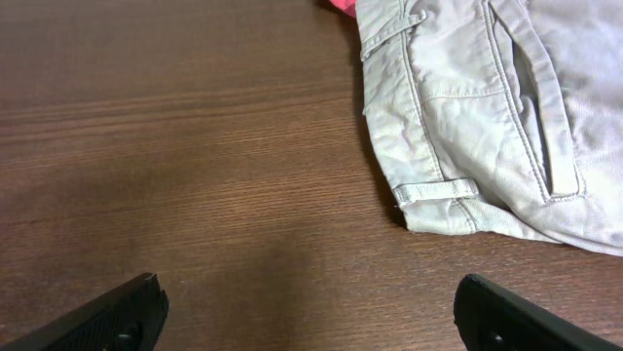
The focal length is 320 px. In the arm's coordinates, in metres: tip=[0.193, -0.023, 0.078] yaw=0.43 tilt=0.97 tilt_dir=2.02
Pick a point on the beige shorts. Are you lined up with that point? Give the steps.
Beige shorts: at (467, 107)
Spot straight below the gripper: (313, 323)
Error right in the picture ≈ 0.097 m
Error up in the picture ≈ 0.117 m
Picture right, in the arm's axes = (cos(yaw), sin(yaw)) = (cos(0.43), sin(0.43)) = (0.909, 0.417)
Picture up, in the arm's axes = (-sin(yaw), cos(yaw)) = (-0.417, 0.909)
Move = error right × picture right + error up × picture up = 0.097 × (0.909, 0.417) + 0.117 × (-0.417, 0.909) = (0.039, 0.147) m
Target = tip + move = (0.193, -0.023) + (0.039, 0.147) = (0.232, 0.124) m
Distance to move = √(0.039² + 0.147²) = 0.152 m
Lined up (within 0.02 m)? 0.152 ≥ 0.02, so no
